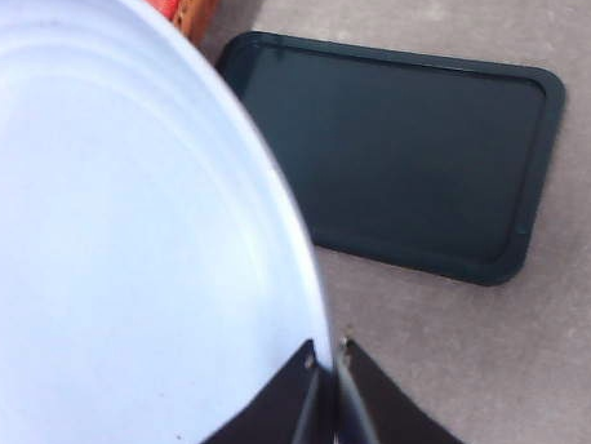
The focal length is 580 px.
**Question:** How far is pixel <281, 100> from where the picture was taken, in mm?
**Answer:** I'd estimate 463 millimeters.

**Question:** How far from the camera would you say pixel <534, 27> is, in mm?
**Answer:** Looks like 432 millimeters.

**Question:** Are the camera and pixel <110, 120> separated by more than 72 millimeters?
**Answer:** Yes

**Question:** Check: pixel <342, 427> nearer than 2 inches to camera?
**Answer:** No

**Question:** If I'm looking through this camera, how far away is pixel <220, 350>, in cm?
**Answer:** Maybe 16.6 centimeters.

